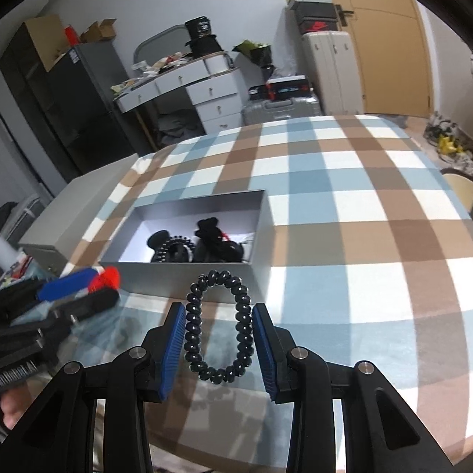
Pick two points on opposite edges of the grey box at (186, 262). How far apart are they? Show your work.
True size: about 11.2 cm
Edge pixels: (184, 297), (190, 198)
Size in the image = sqrt((190 - 184)^2 + (297 - 198)^2) = 99 px
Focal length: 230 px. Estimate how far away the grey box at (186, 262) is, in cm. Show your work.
Depth = focal length * true size / size in the image = 230 * 11.2 / 99 = 26.0 cm
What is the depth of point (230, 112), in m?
1.36
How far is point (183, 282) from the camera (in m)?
0.21
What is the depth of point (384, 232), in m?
0.20
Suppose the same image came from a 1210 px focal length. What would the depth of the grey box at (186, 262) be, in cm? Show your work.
Depth = focal length * true size / size in the image = 1210 * 11.2 / 99 = 136.9 cm
